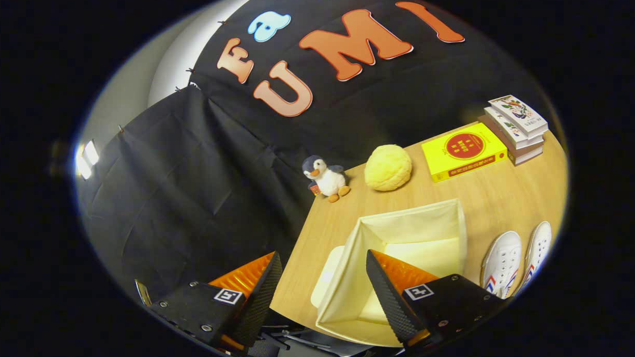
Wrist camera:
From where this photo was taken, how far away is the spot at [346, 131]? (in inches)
31 inches from the camera.
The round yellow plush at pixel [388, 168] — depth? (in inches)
19 inches from the camera.
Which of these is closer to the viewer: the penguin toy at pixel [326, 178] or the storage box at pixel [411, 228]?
The storage box, by the look of it.
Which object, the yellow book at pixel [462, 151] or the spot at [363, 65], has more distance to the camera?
The spot at [363, 65].
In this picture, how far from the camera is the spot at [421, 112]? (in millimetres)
Approximately 557 millimetres.
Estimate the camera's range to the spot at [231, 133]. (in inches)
I'd estimate 37 inches.
